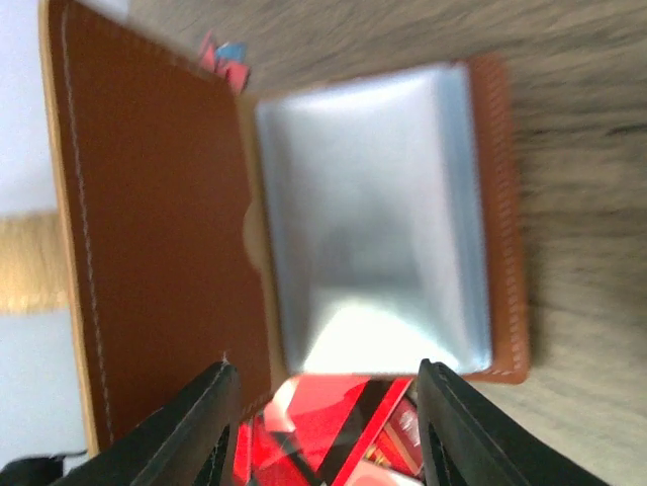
Find the distance between pixel 562,184 and the camera. (in cm) Round it. Tell me briefly.
The camera is 12 cm from pixel 562,184.
Between pixel 106,223 and pixel 562,184, how far is it in cm? Round it. Tell me briefly.
It comes to 13 cm.
I want to know how far pixel 106,223 is from the camera. (in cm) Round it. Tell me briefly.
I'd say 8 cm.
how far away is pixel 445,394 from the camera in this shot
(in cm) Round it. Tell me briefly.
That's 8 cm.
Tell me how far into the scene pixel 592,184 sits, measured from the camera. (in cm) Round it. Tell me briefly.
Roughly 11 cm.
Any idea how far pixel 522,332 is from pixel 445,394 in cm? Round it. Tell me briefly.
Straight line: 6 cm.
I want to know how far pixel 284,143 is from the camera. (in cm) Round it. Tell me briefly.
The depth is 16 cm.
From where the camera stands, is pixel 72,73 or pixel 522,332 closer? Tell me briefly.
pixel 72,73
